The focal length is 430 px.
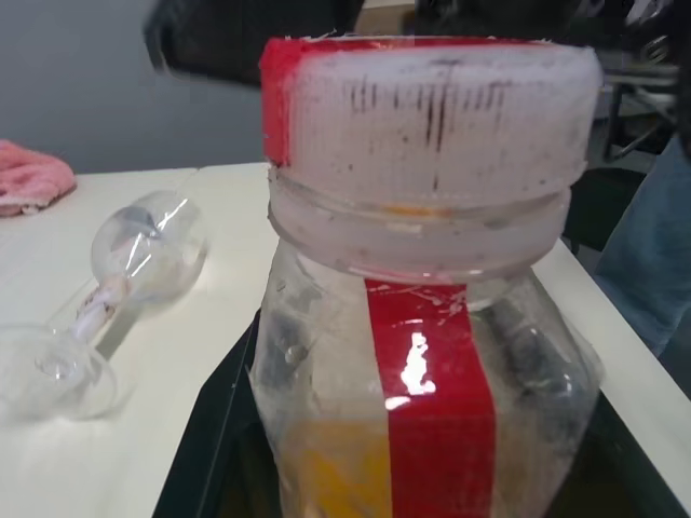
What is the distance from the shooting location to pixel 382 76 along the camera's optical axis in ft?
0.204

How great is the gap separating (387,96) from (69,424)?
0.255 meters

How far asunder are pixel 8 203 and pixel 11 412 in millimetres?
356

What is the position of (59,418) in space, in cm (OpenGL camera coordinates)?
(-15.8, -8.5, -23.2)

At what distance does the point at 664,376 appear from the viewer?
9.67 inches

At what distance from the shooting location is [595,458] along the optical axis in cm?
6.2

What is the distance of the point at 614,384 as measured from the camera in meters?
0.243

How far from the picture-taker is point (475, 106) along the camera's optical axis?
2.46 inches

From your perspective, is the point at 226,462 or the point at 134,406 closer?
the point at 226,462

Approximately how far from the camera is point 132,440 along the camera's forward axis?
220mm

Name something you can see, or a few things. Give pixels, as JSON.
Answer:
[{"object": "wine glass", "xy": [140, 254]}]

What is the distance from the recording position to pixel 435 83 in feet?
0.202

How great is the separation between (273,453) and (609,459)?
4.9cm

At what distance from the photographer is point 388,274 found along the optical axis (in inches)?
2.42

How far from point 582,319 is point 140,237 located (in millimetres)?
311

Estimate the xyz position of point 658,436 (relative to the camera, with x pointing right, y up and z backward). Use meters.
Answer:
(0.157, -0.087, -0.211)

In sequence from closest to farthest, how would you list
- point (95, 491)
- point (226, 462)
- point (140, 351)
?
point (226, 462), point (95, 491), point (140, 351)
